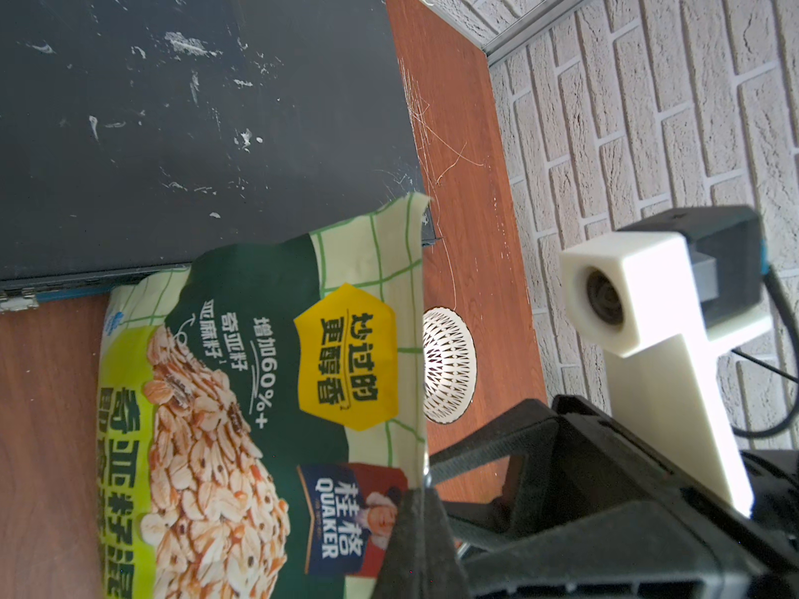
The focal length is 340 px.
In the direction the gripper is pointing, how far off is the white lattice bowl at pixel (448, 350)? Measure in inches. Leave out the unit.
10.6
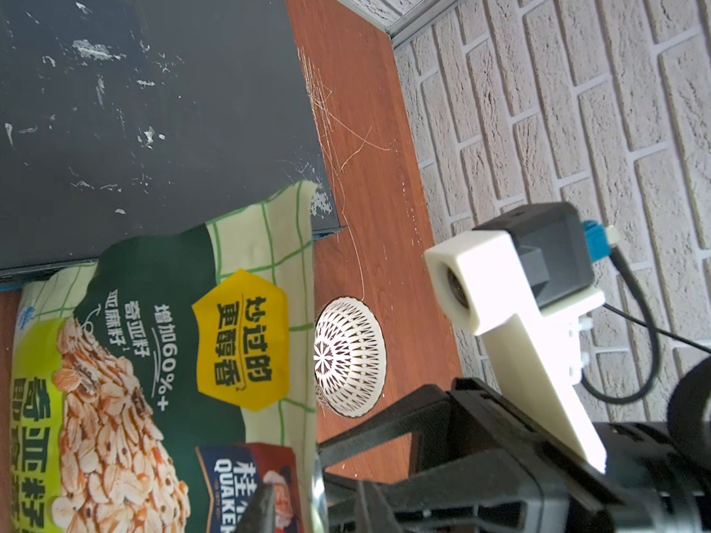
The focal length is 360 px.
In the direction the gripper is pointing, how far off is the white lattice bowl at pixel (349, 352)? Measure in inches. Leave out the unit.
10.6
